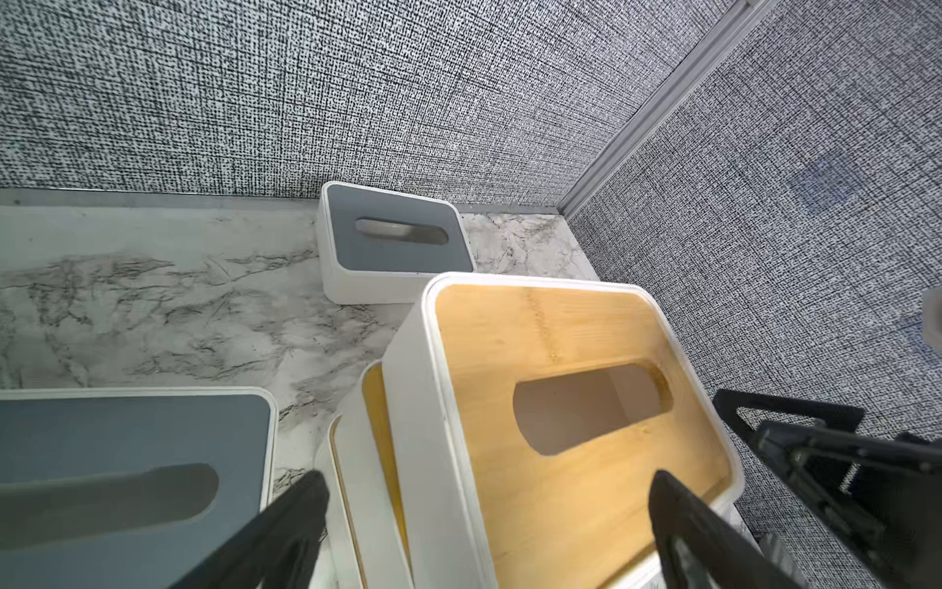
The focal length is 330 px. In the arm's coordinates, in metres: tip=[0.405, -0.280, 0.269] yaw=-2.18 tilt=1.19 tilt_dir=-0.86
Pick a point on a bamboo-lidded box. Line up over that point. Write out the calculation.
Bamboo-lidded box: at (492, 438)
Spot straight below the gripper: (446, 498)
Offset right in the picture ≈ 0.010 m
Offset up in the picture ≈ 0.017 m
Picture right, in the arm's axes = (cos(yaw), sin(yaw)) = (cos(-2.18), sin(-2.18)) = (-0.572, -0.820)
Picture up, in the arm's axes = (-sin(yaw), cos(yaw)) = (0.820, -0.572)
Move = offset right × picture right + offset up × picture up = 0.010 × (-0.572, -0.820) + 0.017 × (0.820, -0.572) = (0.008, -0.018) m
Goal = tip + move = (0.405, -0.280) + (0.008, -0.018) = (0.413, -0.298) m
Length of the move = √(0.008² + (-0.018)²) = 0.01970 m
Already lined up (within 0.02 m)? 0.01970 < 0.02, so yes
